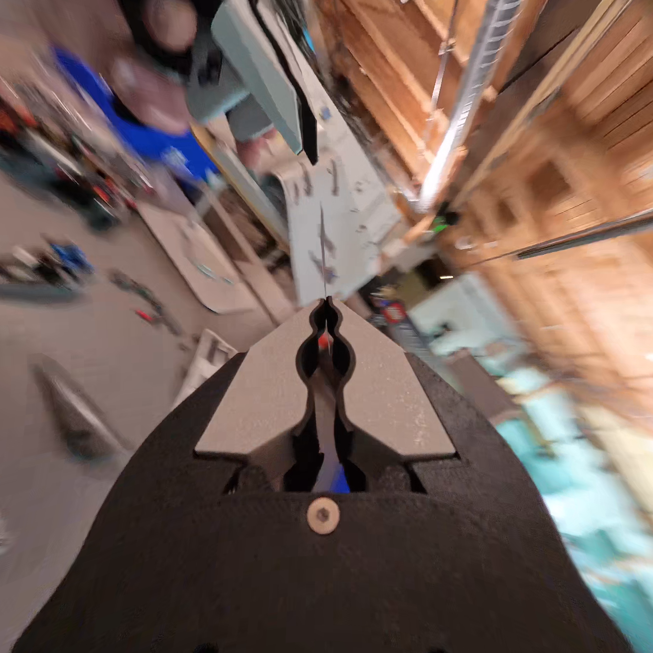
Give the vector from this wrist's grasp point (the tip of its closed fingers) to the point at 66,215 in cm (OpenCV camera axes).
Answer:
(-30.8, -11.6, 17.2)

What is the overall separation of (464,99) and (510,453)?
3779 millimetres

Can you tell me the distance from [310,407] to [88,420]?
24.4 centimetres

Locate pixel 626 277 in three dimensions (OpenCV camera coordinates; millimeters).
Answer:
(3766, -613, 3442)

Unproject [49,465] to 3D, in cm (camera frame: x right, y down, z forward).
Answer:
(-19.0, 9.5, 18.8)

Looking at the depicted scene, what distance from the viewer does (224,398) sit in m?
0.077

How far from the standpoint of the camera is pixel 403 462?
0.063 meters

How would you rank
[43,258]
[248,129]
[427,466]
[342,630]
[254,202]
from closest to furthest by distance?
1. [342,630]
2. [427,466]
3. [248,129]
4. [43,258]
5. [254,202]

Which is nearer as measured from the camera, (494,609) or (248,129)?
(494,609)

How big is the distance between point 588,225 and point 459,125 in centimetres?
208.7

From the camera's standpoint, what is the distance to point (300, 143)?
0.149 metres

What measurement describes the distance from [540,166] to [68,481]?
5009 mm

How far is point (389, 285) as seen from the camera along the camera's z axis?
451.4cm

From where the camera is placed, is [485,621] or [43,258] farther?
[43,258]

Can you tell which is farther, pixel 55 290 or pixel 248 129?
pixel 55 290

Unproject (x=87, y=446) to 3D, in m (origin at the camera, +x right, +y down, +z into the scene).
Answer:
(-0.178, 0.089, 0.204)

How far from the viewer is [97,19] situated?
0.522 ft

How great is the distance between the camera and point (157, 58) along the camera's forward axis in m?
0.154

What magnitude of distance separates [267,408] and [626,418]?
21.563 feet

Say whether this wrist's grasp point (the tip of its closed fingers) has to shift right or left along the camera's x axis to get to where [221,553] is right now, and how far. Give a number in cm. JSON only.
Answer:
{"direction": "left", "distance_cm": 1.8}

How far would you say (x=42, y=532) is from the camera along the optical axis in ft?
0.552

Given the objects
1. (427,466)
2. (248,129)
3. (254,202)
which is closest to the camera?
(427,466)

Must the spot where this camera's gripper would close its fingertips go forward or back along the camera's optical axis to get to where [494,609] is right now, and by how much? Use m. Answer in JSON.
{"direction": "back", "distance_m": 0.113}

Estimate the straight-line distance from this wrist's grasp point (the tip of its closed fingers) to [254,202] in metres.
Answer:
0.354

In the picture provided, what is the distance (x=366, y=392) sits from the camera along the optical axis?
0.261ft

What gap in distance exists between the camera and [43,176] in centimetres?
30.3
